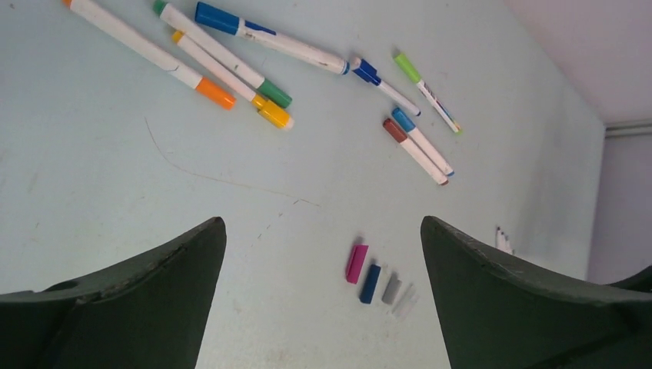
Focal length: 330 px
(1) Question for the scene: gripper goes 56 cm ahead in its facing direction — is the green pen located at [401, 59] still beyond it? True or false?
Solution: false
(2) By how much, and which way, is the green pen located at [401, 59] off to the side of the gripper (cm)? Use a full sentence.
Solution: The left-right offset of the green pen located at [401, 59] with respect to the end effector is 8.6 cm right.
